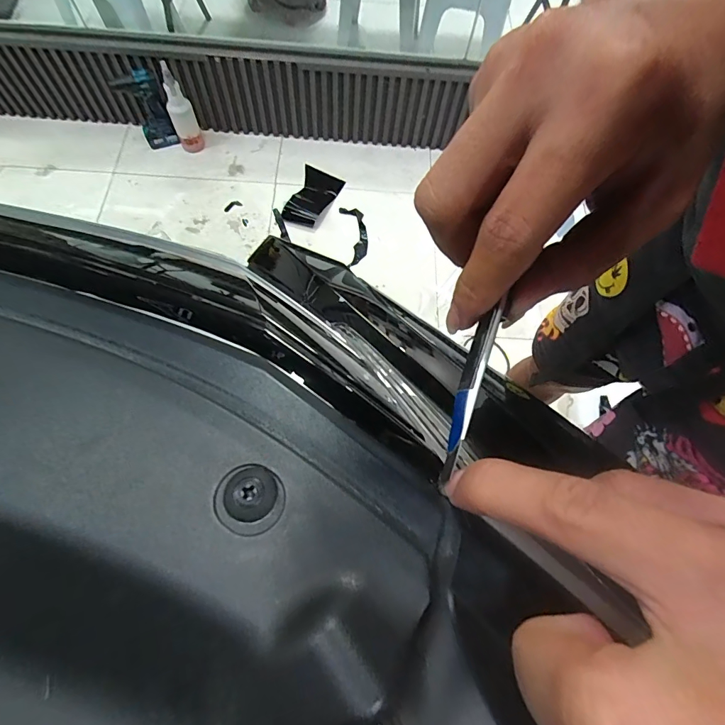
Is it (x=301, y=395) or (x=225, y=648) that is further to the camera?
(x=301, y=395)

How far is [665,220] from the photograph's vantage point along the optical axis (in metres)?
0.14

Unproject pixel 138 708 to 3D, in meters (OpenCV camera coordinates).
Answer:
(-0.067, 0.104, 0.122)

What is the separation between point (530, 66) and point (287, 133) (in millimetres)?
1720

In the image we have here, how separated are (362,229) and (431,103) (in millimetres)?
513

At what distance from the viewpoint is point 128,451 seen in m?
0.14

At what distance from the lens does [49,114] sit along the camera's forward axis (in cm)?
160.4

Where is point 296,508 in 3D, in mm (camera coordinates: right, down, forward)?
(-21, 48, 132)

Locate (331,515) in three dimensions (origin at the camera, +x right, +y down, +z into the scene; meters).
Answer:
(-0.010, 0.050, 0.131)

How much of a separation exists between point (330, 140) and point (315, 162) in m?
0.12

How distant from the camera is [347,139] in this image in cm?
160.9

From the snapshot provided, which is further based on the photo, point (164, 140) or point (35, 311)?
point (164, 140)

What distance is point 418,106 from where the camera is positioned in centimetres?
147.7

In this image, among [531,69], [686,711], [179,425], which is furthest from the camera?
[179,425]

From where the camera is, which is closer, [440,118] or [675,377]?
[675,377]

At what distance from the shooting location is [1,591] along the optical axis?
0.439 feet

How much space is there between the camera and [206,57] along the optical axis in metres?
1.35

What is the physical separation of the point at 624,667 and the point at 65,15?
2.12 m

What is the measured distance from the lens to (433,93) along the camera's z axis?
1.43 metres

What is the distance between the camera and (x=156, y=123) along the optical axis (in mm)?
1497

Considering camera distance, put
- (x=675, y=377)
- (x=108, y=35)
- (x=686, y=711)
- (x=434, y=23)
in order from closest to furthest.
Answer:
(x=686, y=711), (x=675, y=377), (x=108, y=35), (x=434, y=23)

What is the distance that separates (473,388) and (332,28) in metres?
2.15

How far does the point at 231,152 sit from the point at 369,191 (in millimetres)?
563
